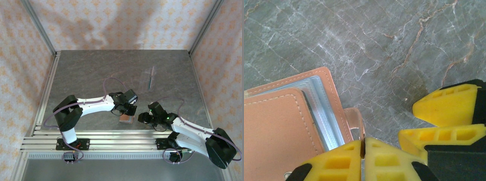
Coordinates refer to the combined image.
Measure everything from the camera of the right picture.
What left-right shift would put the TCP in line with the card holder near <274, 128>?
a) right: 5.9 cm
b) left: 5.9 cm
b)
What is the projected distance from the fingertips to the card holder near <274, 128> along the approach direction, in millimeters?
6 mm
